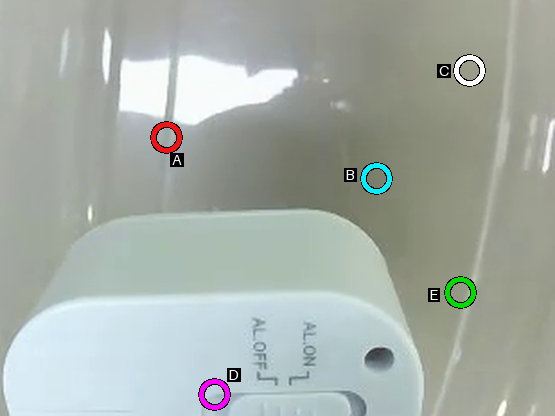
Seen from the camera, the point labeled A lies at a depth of 23.0 centimeters.
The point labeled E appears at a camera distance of 24.2 centimeters.
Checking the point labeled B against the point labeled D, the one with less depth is the point labeled D.
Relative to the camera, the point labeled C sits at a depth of 22.0 centimeters.
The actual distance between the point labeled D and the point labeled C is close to 16.8 centimeters.
